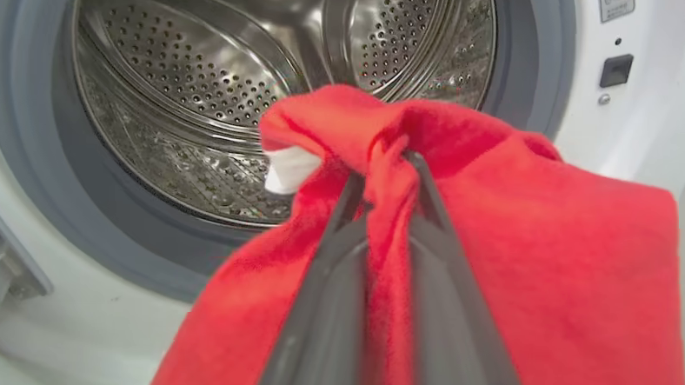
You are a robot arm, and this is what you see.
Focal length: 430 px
Q: What's the z-distance of the point at (119,173) from the camera, in cm?
A: 32.7 centimetres.
Q: Give me the range from the camera to the steel drum at (262,38). Use cm.
A: 61.0 centimetres.
Q: please estimate depth for the point at (577,28)
Use cm.
A: 25.1 centimetres.
Q: How far away does the point at (60,16) sit from the point where this was shot, in cm?
A: 20.4 centimetres.
Q: How far into the scene is the point at (100,212), counting from the camera, in cm?
A: 27.5 centimetres.
Q: Say whether the point at (308,26) sits closer to the lens than the point at (171,252) does.
A: No.
Q: I need to know: is the point at (651,155) over 10 centimetres from the camera?
A: Yes.
